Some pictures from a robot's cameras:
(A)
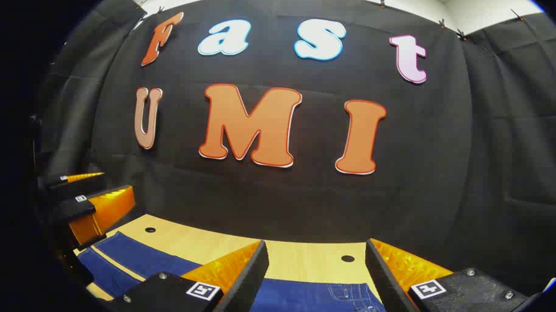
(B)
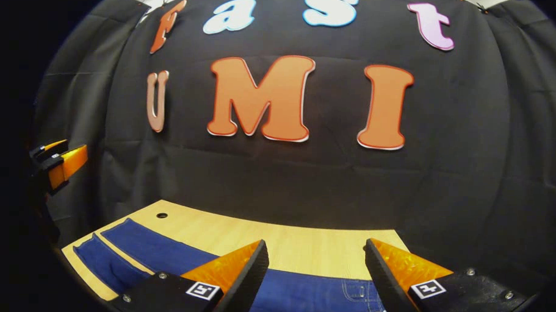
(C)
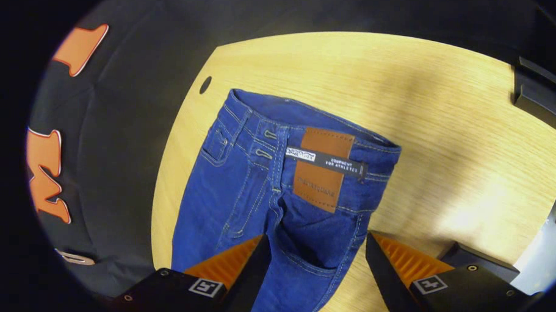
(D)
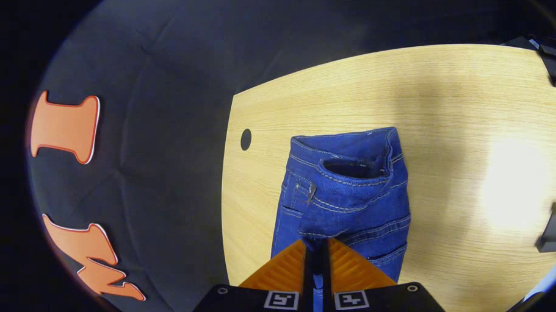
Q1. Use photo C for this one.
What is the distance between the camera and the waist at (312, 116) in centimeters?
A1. Estimated at 21.2 cm.

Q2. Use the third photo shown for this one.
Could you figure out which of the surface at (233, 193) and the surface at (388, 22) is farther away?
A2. The surface at (388, 22).

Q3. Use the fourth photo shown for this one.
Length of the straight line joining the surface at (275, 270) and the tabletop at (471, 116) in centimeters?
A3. About 23.3 cm apart.

